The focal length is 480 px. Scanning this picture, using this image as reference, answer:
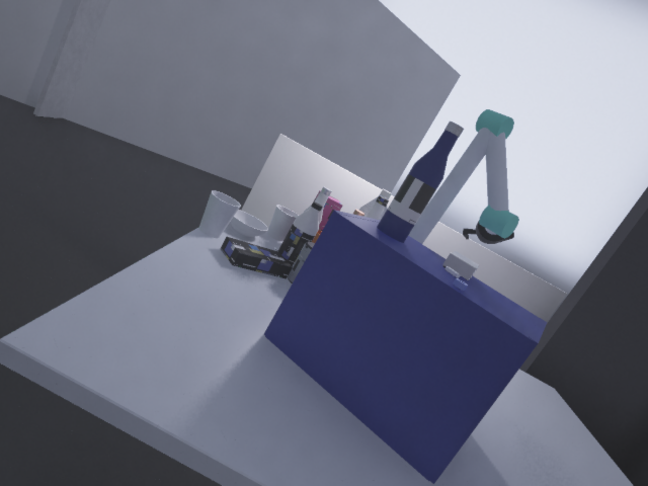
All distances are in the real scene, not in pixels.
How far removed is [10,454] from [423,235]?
3.719 ft

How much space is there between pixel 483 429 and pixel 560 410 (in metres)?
0.570

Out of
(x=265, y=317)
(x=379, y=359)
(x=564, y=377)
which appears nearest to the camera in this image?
(x=379, y=359)

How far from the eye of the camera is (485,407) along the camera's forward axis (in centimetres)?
71.1

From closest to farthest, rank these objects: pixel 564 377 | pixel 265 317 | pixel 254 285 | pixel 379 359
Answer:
pixel 379 359 → pixel 265 317 → pixel 254 285 → pixel 564 377

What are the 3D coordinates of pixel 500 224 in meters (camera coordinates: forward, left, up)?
(1.062, -0.385, 0.041)

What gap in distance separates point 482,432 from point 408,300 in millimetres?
437

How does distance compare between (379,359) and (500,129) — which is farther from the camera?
(500,129)

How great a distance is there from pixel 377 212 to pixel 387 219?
34.0 cm

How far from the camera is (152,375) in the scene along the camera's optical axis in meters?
0.618

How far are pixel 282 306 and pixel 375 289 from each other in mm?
182

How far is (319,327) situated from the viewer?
0.834 m

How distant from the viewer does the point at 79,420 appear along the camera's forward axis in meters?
1.320

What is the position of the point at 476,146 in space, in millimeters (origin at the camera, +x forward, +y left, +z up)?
(1116, -350, 222)

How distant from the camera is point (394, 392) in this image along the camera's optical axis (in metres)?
0.769

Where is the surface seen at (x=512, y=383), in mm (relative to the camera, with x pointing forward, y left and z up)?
(1453, -563, -419)

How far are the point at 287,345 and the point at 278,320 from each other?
0.048m

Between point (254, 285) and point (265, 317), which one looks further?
point (254, 285)

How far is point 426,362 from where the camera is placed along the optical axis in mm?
748

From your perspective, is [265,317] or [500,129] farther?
[500,129]

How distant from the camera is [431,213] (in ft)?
3.734

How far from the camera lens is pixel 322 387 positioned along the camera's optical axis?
82.7cm

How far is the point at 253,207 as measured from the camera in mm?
1895
